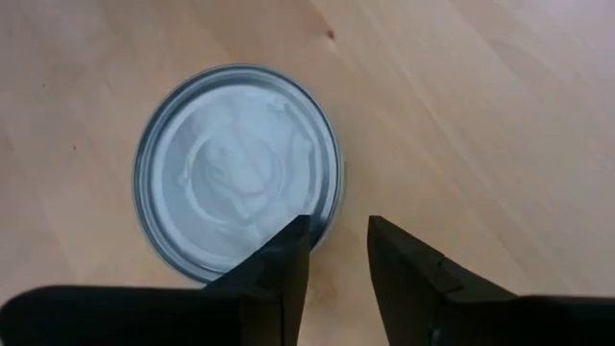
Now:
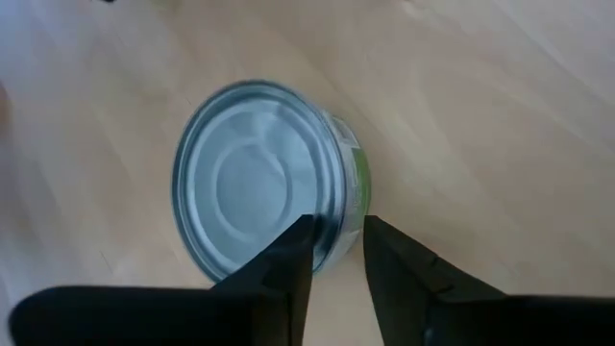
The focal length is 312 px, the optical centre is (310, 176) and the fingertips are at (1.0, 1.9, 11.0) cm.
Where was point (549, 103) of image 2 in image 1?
[424, 148]
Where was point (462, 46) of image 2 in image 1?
[367, 87]
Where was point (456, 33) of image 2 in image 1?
[364, 75]
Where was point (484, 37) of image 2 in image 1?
[384, 84]
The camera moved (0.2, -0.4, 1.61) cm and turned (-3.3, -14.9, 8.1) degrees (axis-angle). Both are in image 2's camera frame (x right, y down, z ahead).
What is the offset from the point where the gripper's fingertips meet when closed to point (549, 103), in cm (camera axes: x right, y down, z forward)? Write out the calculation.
Match in image 1: (424, 148)
Lens distortion: small
With the camera's turn undone = (424, 148) rotated by (3.3, 14.9, -8.1) degrees = (522, 100)
Disparity in x = 522 - 549 = -27 px
Pixels from centre = 522 - 310 = 212 px
Depth = (focal length * move right - pixels from centre * move ahead) / disparity = (312 * 0.2 - 212 * 1.61) / (-27) = (62.4 - 341.32) / (-27) = -278.92 / (-27) = 10.3 cm
Right of the camera = (x - centre x) * depth / focal length = (549 - 310) * 10.3 / 312 = 7.9 cm
Down from the camera = (y - centre y) * depth / focal length = (103 - 176) * 10.3 / 312 = -2.4 cm
From the fingertips = (right, down, depth) - fingertips = (7.9, -2.4, 10.3) - (1.0, 1.9, 11.0) = (6.9, -4.3, -0.7) cm
Would the fingertips close on that exact spot? no
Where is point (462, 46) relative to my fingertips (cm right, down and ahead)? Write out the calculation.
Match in image 1: (367, 87)
Lens distortion: small, but the point shifts too little to triangulate reliably
Depth ≈ 10.9 cm
Right of the camera = (x - centre x) * depth / focal length = (462 - 310) * 10.9 / 312 = 5.3 cm
Down from the camera = (y - centre y) * depth / focal length = (46 - 176) * 10.9 / 312 = -4.5 cm
From the fingertips = (right, down, depth) - fingertips = (5.3, -4.5, 10.9) - (1.0, 1.9, 11.0) = (4.3, -6.4, -0.1) cm
Would the fingertips close on that exact spot? no
